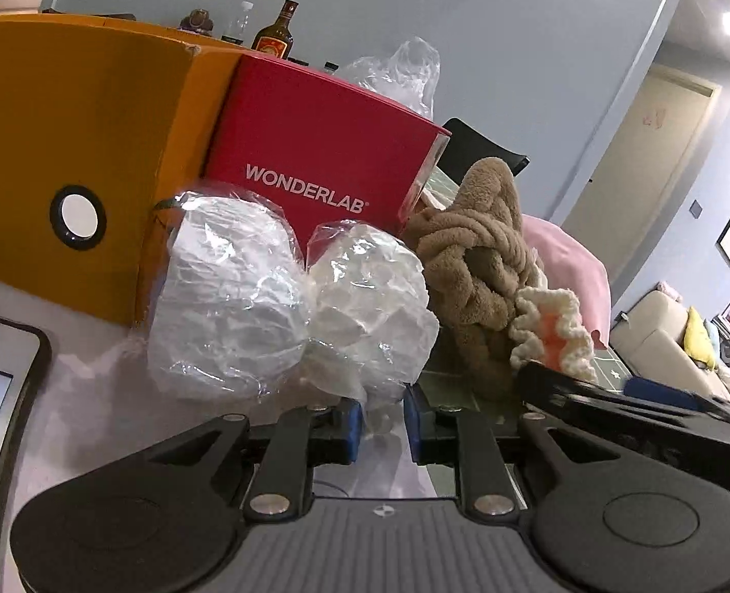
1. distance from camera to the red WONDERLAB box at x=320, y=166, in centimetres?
18.2 centimetres.
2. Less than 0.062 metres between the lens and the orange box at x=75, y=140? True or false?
False.
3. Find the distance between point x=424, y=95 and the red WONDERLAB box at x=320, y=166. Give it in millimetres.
875 millimetres.
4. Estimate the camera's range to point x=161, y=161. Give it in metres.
0.104 metres.
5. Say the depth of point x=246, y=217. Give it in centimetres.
10.9 centimetres.
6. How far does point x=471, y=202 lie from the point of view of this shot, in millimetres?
192 millimetres.
